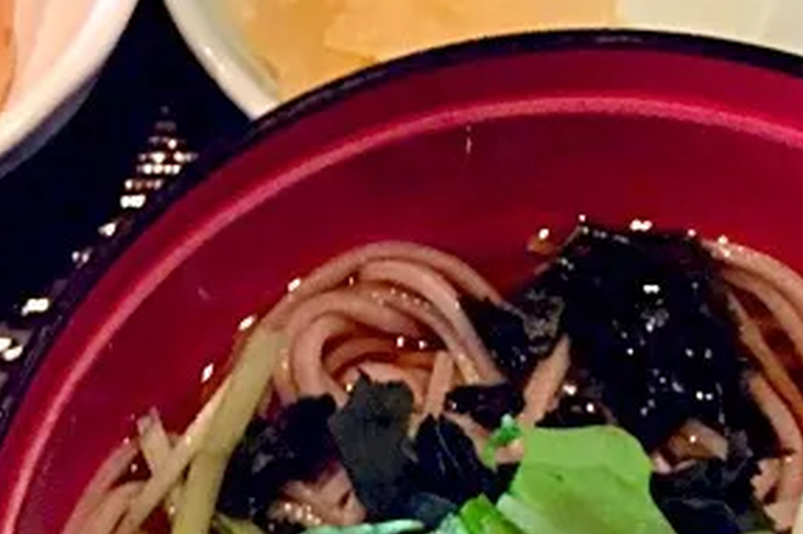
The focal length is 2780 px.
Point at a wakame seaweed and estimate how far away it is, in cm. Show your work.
Position in the image: (636, 334)
Endpoints: (533, 278), (765, 420)
Size in pixels = √((765 − 533)² + (420 − 278)²) = 272 px
Actual size ≈ 3.5 cm
Distance = focal length × actual size ÷ size in pixels = 2780 × 3.5 ÷ 272 = 35.8 cm
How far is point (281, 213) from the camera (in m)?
0.345
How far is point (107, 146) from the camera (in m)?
0.397
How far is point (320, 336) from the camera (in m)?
0.353
